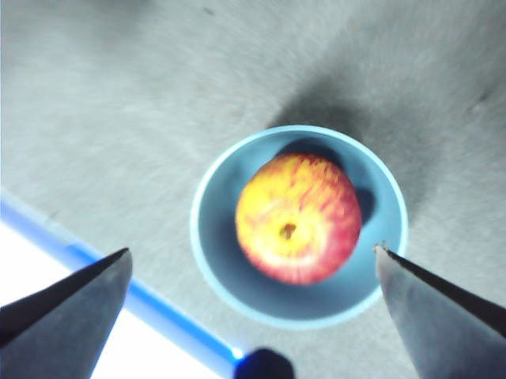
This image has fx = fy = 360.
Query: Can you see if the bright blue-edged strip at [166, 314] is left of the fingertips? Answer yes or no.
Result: Yes
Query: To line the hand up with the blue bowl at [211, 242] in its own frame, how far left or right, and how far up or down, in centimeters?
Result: 2.9 cm left, 3.9 cm down
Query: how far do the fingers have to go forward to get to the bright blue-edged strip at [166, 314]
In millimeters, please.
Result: 120 mm
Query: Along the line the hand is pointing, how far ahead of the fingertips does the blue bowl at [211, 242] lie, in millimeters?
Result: 78 mm
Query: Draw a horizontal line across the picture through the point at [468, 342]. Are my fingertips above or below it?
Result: Above
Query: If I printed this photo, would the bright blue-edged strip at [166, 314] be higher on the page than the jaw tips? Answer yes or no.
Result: No
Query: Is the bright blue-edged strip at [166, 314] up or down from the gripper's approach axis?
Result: Down
